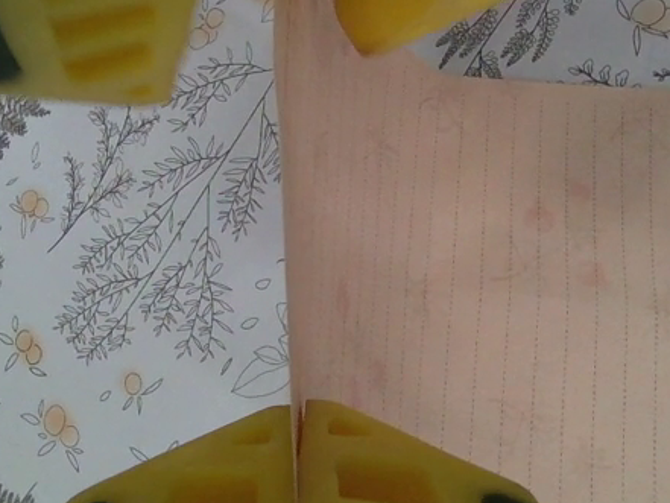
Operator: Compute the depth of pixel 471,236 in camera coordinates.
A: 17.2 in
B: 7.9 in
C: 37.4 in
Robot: B
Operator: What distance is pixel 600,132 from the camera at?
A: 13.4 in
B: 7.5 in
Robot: B
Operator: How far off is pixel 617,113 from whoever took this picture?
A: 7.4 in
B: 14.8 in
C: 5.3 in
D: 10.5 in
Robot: A
